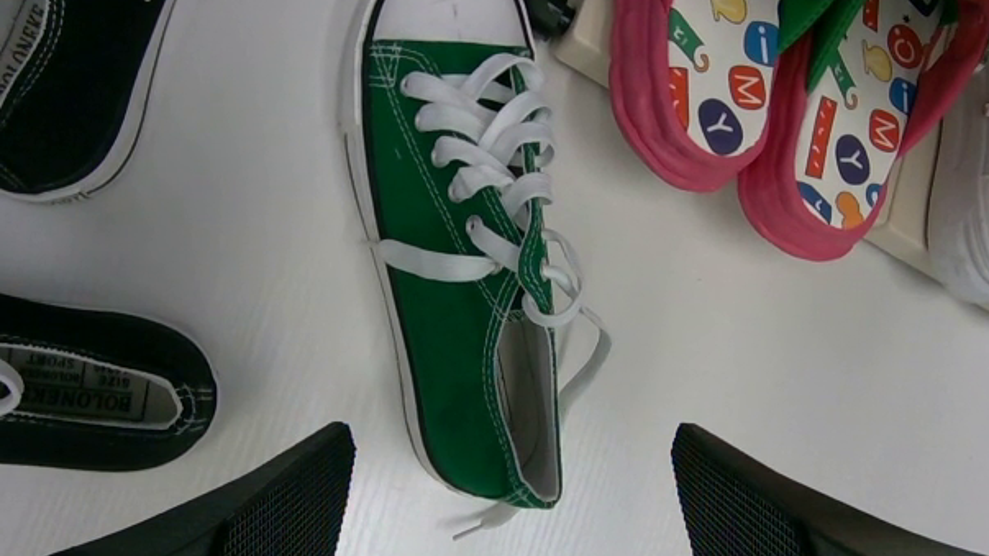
- Determine whether the black sneaker at (104, 389) is within 8cm of the end-effector fingertips.
- no
- By how much, and which way, is the green white-laced sneaker at (450, 141) off to the side of the gripper (cm)?
- 2.6cm left
- How far must you still advance to be level with the green white-laced sneaker at (450, 141) (cm)?
- 15.3cm
